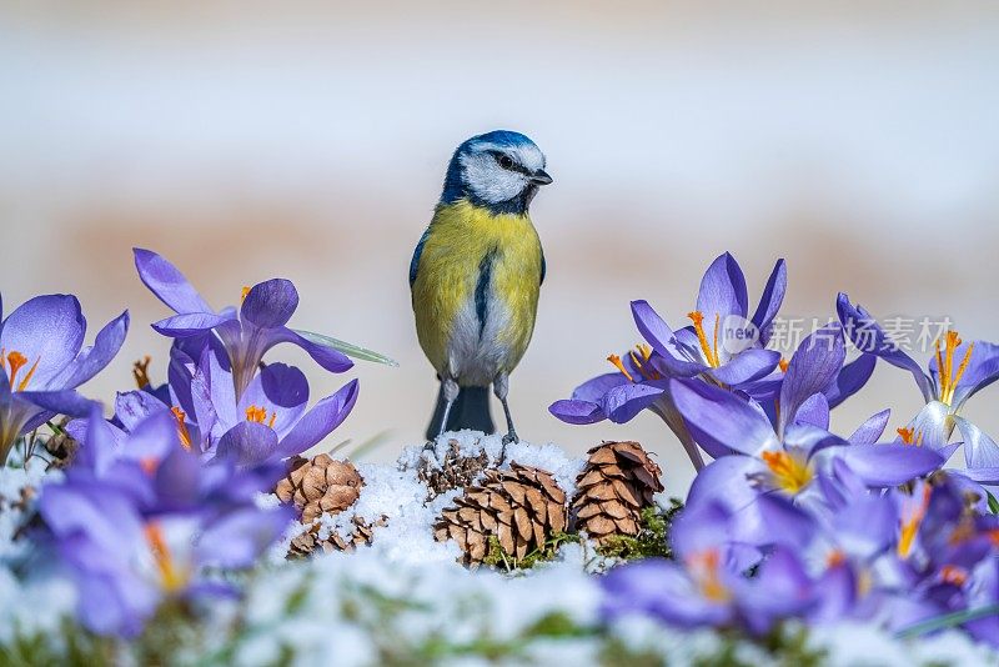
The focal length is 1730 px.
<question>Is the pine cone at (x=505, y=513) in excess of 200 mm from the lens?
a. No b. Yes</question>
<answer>b. Yes</answer>
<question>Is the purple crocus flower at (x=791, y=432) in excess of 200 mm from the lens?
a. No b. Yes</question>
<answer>b. Yes</answer>
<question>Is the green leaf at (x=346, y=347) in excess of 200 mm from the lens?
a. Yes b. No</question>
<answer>a. Yes</answer>
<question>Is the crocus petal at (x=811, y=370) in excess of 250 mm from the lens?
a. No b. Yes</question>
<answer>b. Yes</answer>
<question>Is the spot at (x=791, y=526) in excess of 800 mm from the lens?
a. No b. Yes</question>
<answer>a. No</answer>
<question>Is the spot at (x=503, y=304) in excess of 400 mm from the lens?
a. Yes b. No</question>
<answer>a. Yes</answer>
